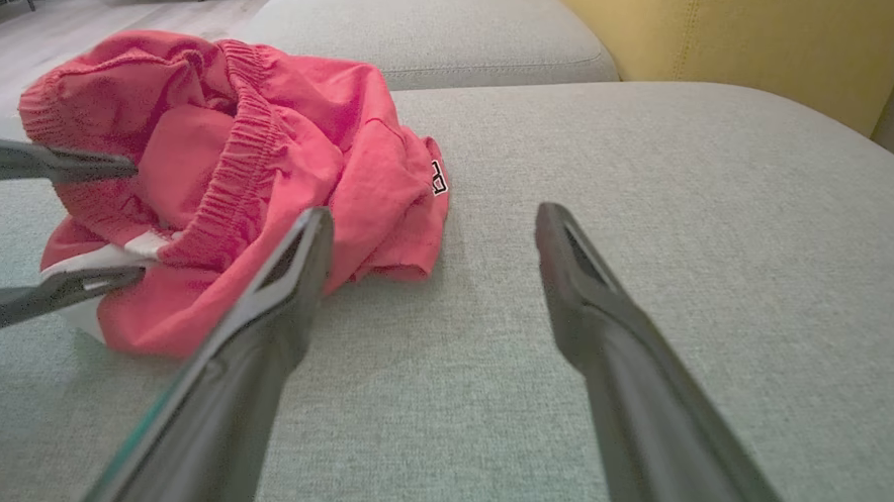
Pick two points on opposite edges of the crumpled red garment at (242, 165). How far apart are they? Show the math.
Actual size ≈ 15.6 cm
Endpoints: (58, 225), (397, 115)
Size in the image = √((397 - 58)² + (225 - 115)²) = 356 px
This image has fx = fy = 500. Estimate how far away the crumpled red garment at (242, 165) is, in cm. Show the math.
Distance from the camera = focal length × actual size / size in the image = 500 × 15.6 / 356 = 21.9 cm
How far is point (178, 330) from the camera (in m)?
0.184
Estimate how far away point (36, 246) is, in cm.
26.6
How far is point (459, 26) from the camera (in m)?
0.687
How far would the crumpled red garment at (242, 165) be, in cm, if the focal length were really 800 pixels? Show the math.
Distance from the camera = focal length × actual size / size in the image = 800 × 15.6 / 356 = 35.1 cm
